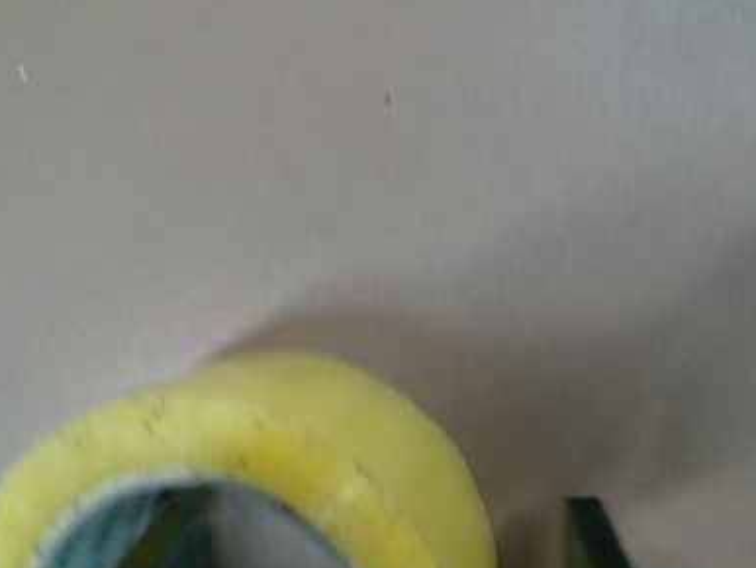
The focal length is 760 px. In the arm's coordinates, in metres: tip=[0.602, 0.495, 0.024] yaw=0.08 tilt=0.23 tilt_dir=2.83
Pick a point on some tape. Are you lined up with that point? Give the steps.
Tape: pixel (316, 441)
Going straight down, the gripper lands at: (385, 521)
Offset right in the image ≈ -0.006 m
Offset up in the image ≈ 0.025 m
Image right, in the arm's axes = (cos(yaw), sin(yaw)) = (cos(0.08), sin(0.08)) = (0.997, 0.080)
Image up, in the arm's axes = (-sin(yaw), cos(yaw)) = (-0.080, 0.997)
Move = offset right * image right + offset up * image up = -0.006 * (0.997, 0.080) + 0.025 * (-0.080, 0.997) = (-0.008, 0.024) m
New position = tip + move = (0.602, 0.495) + (-0.008, 0.024) = (0.594, 0.519) m
Length of the move = sqrt((-0.008)^2 + 0.024^2) = 0.025 m
Lined up (within 0.02 m)? 0.025 >= 0.02, so no
